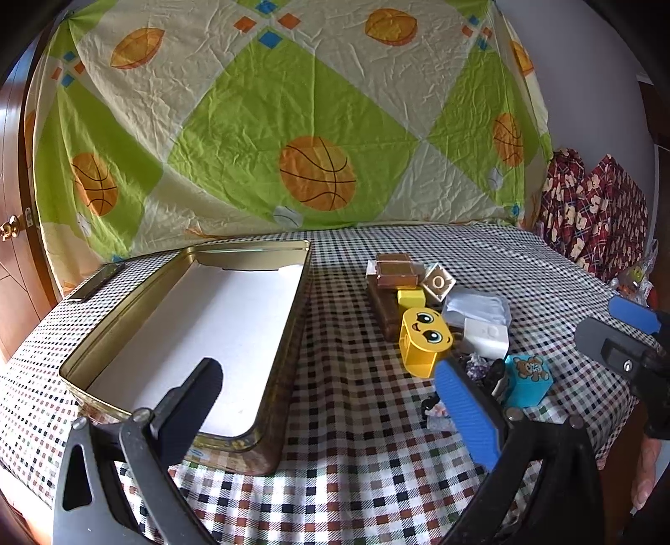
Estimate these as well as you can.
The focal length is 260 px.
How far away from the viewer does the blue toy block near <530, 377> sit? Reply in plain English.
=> The depth at the blue toy block near <530, 377> is 137 mm.
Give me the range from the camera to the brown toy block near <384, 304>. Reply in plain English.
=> Measured from the camera, the brown toy block near <384, 304> is 249 mm away.
